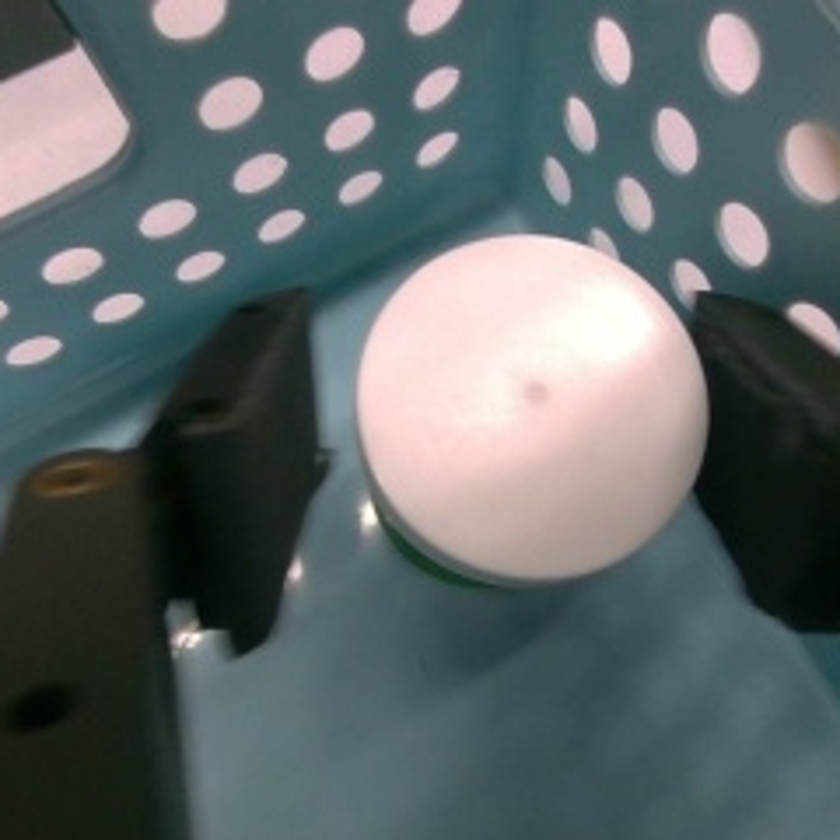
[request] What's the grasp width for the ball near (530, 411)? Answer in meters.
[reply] 0.04
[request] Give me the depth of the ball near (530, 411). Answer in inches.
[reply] 3
